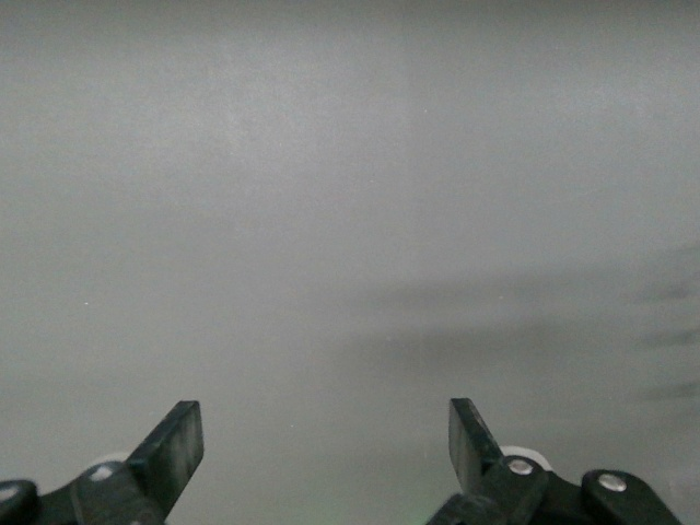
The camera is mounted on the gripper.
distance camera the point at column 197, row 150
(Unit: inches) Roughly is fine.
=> 21 in
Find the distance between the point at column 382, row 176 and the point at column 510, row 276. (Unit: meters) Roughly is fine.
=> 0.21 m
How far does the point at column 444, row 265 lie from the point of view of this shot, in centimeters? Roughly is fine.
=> 55 cm
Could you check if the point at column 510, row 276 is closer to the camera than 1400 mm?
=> yes
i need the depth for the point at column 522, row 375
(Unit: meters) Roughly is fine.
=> 0.58 m
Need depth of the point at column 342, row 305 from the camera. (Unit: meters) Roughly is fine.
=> 0.56 m
